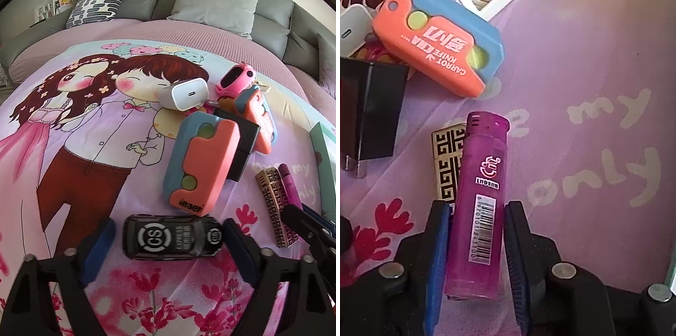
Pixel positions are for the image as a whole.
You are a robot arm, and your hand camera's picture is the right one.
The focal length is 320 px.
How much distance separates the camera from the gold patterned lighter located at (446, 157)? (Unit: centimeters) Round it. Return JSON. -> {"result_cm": 15}
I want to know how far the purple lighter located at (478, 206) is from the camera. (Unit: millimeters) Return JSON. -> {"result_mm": 114}
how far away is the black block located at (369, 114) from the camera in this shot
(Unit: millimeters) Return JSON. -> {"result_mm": 151}
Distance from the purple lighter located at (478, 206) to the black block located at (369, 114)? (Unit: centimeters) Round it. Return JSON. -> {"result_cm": 7}
